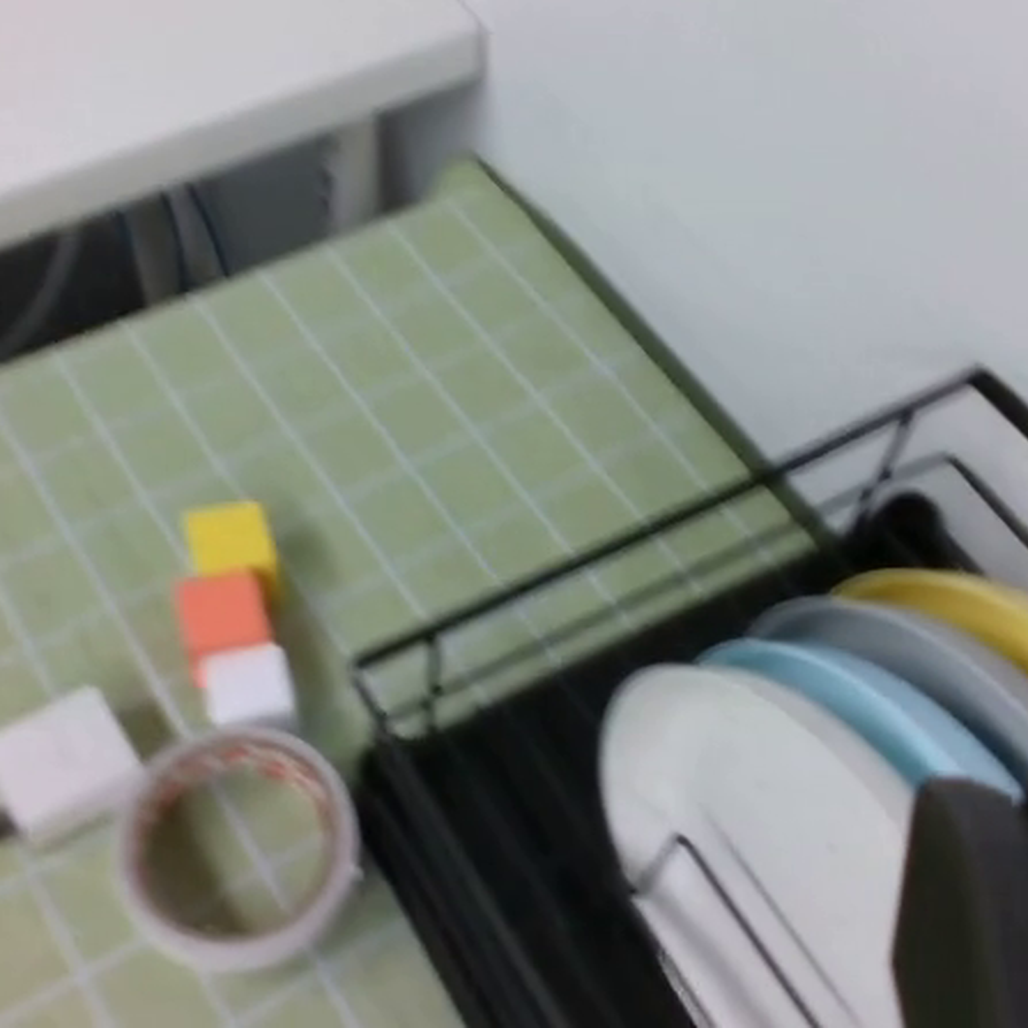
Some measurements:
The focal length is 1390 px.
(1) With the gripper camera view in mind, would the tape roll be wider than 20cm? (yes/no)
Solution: No.
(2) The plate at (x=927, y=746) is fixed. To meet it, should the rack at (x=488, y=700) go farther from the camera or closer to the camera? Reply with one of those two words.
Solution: closer
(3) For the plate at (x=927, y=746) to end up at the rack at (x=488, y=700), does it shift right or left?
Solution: left
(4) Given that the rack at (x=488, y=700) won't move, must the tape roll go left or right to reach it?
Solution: right
